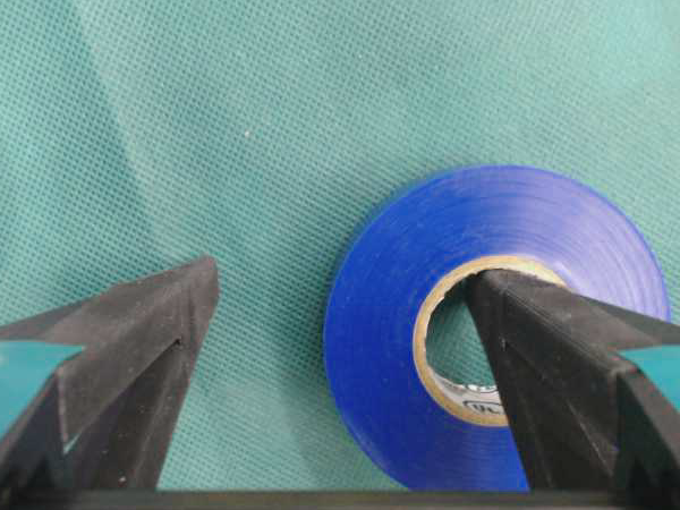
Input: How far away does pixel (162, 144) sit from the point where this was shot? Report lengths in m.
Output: approx. 0.164 m
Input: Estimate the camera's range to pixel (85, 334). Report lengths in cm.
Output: approx. 10.9 cm
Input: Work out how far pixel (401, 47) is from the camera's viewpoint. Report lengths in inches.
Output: approx. 6.5 in
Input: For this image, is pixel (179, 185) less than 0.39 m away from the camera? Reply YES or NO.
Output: YES
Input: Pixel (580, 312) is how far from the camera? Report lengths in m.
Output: approx. 0.119 m
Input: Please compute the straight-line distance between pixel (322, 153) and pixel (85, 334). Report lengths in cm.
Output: approx. 7.6 cm
